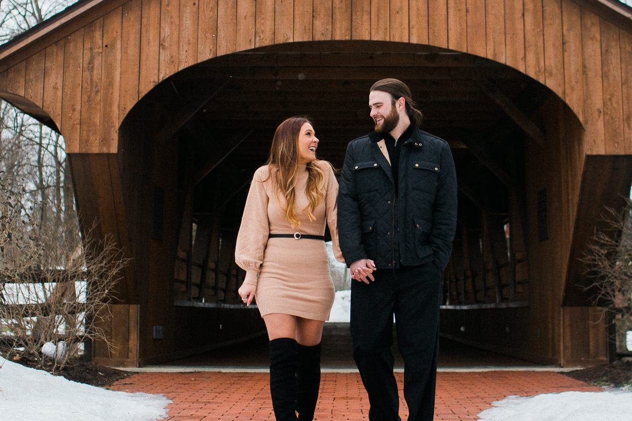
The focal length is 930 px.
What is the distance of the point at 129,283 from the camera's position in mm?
9061

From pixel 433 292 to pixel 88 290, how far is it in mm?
4636

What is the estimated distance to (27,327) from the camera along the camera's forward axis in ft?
24.4

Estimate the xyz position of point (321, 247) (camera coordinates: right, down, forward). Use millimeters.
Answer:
(24, 162, 4034)

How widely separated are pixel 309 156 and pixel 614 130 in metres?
4.91

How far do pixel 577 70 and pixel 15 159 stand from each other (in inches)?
644

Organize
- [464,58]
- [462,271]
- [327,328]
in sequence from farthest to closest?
1. [327,328]
2. [462,271]
3. [464,58]

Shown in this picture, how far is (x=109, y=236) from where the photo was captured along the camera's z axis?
8558 mm

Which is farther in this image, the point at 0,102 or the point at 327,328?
the point at 327,328

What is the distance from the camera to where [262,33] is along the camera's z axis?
8.15 m

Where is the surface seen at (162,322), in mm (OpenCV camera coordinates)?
(-1715, 1251, 10523)

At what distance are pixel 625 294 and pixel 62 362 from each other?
4.77 metres

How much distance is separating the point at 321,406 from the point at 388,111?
2.86 meters

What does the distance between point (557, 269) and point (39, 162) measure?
15808 mm

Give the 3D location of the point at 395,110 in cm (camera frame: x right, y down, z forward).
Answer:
(34, -43, 399)

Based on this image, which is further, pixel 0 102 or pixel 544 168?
pixel 0 102

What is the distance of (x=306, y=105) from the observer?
11.9 meters

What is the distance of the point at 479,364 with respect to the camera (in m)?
10.4

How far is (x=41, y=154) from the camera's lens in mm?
22883

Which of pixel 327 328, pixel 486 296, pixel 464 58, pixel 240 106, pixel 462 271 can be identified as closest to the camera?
pixel 464 58

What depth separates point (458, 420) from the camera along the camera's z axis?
5.56 m

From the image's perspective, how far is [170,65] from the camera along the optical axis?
323 inches

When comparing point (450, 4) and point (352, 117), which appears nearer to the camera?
point (450, 4)
